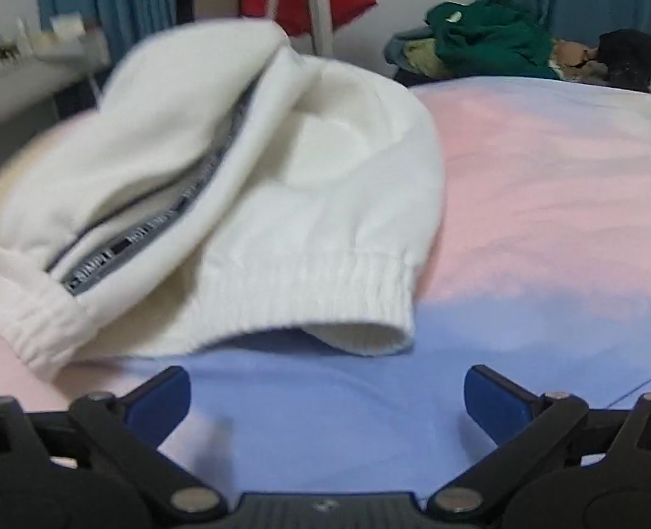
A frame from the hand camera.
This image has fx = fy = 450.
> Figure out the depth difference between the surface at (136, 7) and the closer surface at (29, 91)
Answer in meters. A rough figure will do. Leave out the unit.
0.3
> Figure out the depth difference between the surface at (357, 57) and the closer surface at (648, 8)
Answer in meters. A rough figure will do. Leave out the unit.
0.5
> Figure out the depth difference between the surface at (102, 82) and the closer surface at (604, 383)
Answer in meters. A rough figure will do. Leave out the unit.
1.7
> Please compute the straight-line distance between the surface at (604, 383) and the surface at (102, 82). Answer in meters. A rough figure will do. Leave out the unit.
2.2
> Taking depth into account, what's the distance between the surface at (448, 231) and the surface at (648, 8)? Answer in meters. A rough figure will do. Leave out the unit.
1.6
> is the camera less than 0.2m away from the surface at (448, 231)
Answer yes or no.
No
